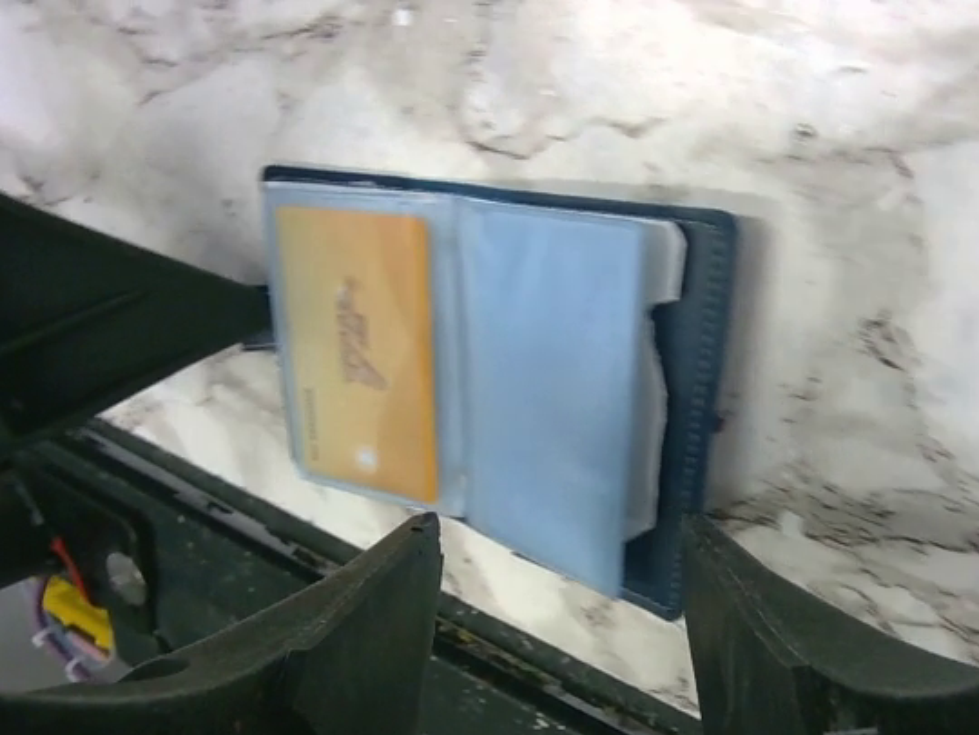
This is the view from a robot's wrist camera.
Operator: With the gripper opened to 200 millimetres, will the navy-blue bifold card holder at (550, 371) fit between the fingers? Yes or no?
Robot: yes
